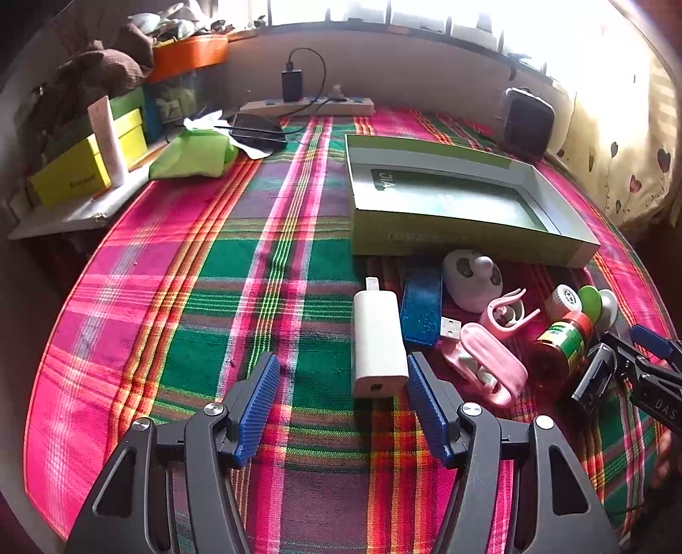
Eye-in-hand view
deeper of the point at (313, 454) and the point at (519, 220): point at (519, 220)
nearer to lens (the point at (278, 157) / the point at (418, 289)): point at (418, 289)
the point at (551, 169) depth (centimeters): 36.4
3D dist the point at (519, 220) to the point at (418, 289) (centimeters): 17.3
